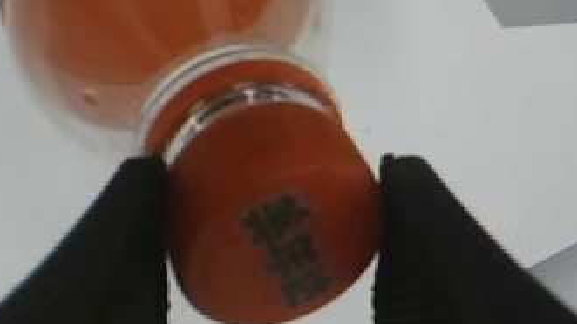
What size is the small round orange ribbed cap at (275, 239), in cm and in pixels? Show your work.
Actual size ≈ 2.8 cm
Opposite edges: (275, 103), (275, 323)
Size in pixels = 323 - 103 = 220 px
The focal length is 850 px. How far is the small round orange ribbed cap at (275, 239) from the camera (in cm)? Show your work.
Depth = focal length * actual size / size in pixels = 850 * 2.8 / 220 = 10.8 cm
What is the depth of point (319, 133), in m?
0.111
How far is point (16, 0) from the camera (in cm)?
14.9
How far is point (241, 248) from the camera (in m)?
0.105
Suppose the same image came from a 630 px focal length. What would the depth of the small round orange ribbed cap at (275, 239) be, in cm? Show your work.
Depth = focal length * actual size / size in pixels = 630 * 2.8 / 220 = 8.0 cm
